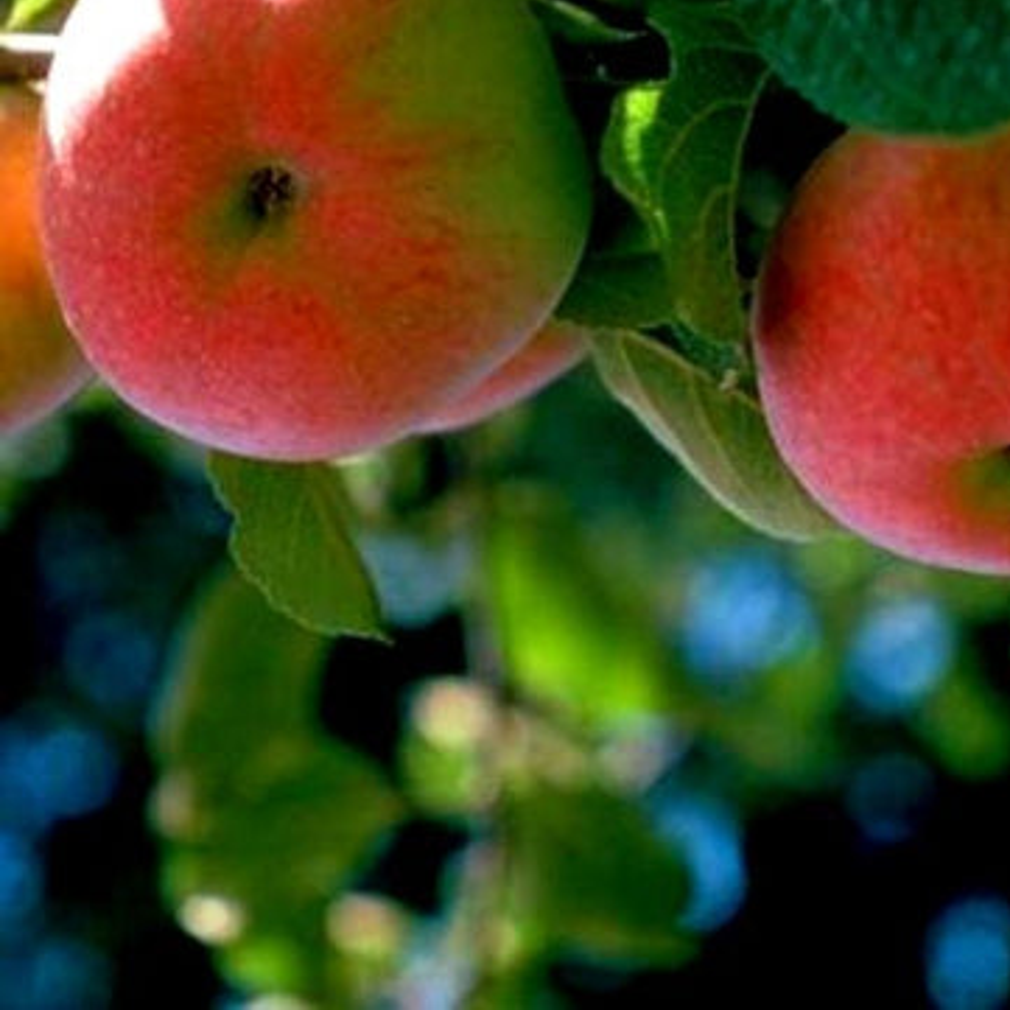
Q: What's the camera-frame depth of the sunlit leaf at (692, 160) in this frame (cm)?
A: 71.3 centimeters
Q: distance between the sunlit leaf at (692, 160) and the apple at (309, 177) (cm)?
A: 5.3 centimeters
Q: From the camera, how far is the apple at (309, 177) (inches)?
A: 27.8 inches
